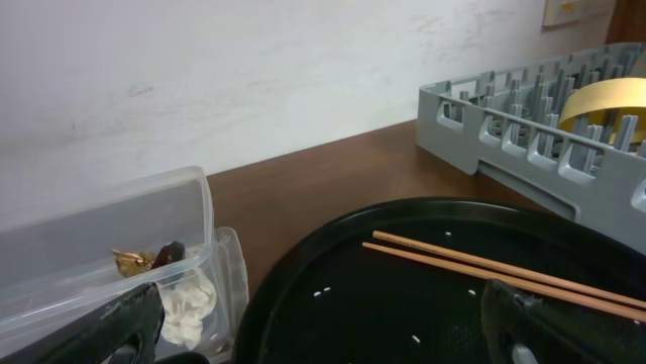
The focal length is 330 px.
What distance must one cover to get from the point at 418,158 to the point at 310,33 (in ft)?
0.946

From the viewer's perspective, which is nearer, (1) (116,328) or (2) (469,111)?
(1) (116,328)

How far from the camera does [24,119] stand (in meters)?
0.472

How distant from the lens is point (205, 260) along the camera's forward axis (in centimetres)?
23.4

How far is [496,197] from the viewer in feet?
1.418

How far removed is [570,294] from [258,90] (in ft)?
1.694

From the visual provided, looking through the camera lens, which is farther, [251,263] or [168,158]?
[168,158]

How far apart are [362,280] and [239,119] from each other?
1.263 ft

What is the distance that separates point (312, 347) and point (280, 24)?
1.623 feet

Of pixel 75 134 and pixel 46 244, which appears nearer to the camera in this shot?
pixel 46 244

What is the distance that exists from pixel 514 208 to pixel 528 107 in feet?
1.146

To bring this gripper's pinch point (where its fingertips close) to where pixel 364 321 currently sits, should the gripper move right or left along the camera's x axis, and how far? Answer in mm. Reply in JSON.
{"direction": "right", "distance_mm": 37}

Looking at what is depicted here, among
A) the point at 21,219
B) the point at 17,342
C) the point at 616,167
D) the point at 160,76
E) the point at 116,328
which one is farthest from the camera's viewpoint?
the point at 160,76

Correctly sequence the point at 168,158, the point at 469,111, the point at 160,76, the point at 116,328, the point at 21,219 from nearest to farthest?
the point at 116,328 < the point at 21,219 < the point at 469,111 < the point at 160,76 < the point at 168,158

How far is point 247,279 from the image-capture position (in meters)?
0.355

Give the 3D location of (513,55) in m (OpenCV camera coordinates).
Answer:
(0.448, -0.301, 0.767)

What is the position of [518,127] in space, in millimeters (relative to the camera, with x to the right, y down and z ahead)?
(244, -69, 408)

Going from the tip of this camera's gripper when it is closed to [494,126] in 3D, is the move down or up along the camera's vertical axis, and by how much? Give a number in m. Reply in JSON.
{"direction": "up", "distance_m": 0.112}

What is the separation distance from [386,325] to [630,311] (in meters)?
0.196

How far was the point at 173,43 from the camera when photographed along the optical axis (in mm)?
504

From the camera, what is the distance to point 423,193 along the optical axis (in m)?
0.464

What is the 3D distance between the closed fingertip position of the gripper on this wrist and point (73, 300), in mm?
206

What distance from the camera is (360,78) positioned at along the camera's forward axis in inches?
25.39

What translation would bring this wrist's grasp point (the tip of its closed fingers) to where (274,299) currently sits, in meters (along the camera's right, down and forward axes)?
(-0.046, 0.078, 0.217)

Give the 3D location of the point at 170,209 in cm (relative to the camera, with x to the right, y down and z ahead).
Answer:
(-17.8, 3.1, 37.9)

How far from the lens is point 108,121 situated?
513 mm

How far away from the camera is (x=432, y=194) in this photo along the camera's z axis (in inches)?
18.05
